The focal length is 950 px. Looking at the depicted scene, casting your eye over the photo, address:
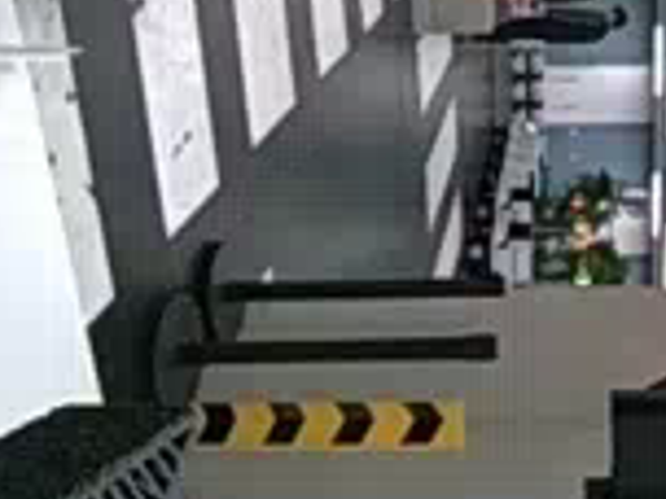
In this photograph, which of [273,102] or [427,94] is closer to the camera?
[273,102]

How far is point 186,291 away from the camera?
2880 mm

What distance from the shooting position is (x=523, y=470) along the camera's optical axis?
2627 mm

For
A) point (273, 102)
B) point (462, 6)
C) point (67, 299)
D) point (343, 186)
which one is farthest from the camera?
point (462, 6)

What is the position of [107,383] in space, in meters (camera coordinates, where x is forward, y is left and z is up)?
(2.459, 0.507, -0.305)

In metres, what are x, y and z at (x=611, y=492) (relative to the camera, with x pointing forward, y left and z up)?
(1.825, -0.536, -0.473)

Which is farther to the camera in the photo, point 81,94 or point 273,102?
point 273,102

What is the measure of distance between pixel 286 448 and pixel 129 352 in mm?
518

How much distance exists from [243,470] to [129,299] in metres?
0.62

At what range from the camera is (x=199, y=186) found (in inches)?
117.04

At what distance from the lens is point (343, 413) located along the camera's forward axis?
8.884 ft

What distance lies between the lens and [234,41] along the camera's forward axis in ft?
10.48

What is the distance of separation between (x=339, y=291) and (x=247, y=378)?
1.192ft

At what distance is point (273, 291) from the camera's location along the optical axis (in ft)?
9.99

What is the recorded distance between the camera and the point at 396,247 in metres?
6.00

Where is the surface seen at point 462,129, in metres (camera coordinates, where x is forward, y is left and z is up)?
(9.307, -1.272, 1.182)

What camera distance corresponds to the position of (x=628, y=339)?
2.87m

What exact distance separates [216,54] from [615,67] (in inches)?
384.56

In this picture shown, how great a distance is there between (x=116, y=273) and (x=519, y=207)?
8.09 metres

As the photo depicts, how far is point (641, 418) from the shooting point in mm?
1790

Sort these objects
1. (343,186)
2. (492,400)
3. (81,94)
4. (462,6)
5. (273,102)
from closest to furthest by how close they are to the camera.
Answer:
(81,94)
(492,400)
(273,102)
(343,186)
(462,6)

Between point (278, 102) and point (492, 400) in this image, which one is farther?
point (278, 102)

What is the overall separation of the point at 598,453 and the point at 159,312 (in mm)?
1231
